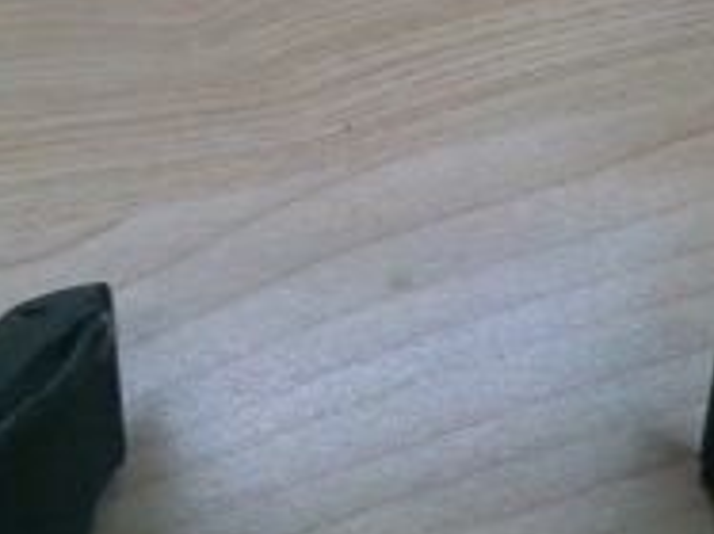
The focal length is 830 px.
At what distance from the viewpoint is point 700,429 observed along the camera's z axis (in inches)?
4.19

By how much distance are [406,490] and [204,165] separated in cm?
5.7

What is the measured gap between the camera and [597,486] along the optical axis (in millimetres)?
102

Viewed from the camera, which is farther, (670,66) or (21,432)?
(670,66)

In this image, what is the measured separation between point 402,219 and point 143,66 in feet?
0.167

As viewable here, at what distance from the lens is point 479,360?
0.363 feet

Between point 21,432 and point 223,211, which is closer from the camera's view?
point 21,432

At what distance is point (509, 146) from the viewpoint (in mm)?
129

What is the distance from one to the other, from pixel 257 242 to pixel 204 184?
1.3cm

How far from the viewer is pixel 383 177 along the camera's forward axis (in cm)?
12.5

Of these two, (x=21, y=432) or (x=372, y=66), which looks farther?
(x=372, y=66)

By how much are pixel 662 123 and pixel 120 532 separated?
10.0 centimetres

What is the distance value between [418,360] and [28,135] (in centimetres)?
7.0

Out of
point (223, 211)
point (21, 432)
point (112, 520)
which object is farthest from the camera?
point (223, 211)

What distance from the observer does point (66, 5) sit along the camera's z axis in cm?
14.2

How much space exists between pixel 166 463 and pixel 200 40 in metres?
0.072

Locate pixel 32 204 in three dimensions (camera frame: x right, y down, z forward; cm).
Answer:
(-4.8, -0.9, 12.1)

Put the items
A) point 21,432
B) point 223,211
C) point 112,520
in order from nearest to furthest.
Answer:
point 21,432 < point 112,520 < point 223,211

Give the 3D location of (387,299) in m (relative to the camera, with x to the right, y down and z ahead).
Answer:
(0.004, 0.005, 0.115)

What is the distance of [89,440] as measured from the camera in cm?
7.9

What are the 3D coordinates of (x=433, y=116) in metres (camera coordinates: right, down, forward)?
(0.012, -0.024, 0.132)

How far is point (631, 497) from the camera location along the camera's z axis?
10.2cm

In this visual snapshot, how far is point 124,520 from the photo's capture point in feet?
0.322
